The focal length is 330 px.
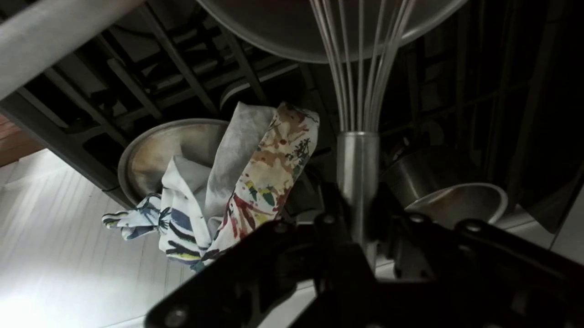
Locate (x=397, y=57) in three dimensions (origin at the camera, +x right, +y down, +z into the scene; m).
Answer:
(0.105, -0.112, 0.342)

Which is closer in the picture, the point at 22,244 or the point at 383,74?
the point at 383,74

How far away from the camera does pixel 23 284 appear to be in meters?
1.045

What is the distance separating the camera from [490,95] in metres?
0.386

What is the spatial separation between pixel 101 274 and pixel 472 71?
1.050 meters

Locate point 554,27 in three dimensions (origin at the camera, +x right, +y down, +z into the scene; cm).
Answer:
(25.4, -13.6, 32.8)

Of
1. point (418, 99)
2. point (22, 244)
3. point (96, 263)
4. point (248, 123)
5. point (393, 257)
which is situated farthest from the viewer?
point (22, 244)

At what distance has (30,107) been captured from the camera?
1.041 feet

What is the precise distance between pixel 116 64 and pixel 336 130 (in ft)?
0.762

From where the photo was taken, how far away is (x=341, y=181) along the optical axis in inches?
6.06

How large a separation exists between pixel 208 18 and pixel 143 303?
0.808 metres

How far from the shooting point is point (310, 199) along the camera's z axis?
482 millimetres

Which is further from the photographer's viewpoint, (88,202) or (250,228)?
(88,202)

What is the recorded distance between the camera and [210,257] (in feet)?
1.051

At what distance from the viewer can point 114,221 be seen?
37.2 centimetres

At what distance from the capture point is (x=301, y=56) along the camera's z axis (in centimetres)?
20.2

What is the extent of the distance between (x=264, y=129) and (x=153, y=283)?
73.7 centimetres

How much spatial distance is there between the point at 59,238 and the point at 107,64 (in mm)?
1090

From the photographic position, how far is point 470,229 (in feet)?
0.387

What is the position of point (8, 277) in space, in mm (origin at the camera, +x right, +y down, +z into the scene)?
(-923, 360, 1084)

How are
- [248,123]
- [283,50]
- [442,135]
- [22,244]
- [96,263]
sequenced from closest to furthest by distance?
[283,50]
[248,123]
[442,135]
[96,263]
[22,244]

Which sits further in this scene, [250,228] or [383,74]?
[250,228]

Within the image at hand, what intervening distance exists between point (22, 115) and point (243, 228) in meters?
0.236
